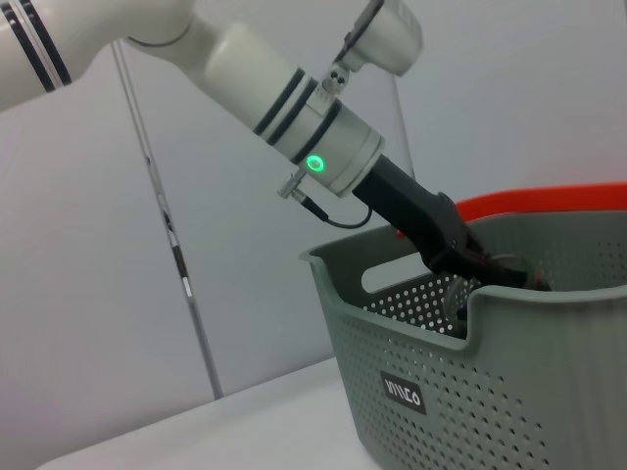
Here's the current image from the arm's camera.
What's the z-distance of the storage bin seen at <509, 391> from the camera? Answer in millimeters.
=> roughly 317 millimeters
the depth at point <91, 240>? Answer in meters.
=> roughly 0.740 meters
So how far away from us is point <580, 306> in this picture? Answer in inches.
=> roughly 10.3 inches
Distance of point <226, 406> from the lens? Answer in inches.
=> roughly 29.7 inches
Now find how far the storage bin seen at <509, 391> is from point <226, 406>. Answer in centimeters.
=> roughly 50.6 centimeters
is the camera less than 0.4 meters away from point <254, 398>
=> no
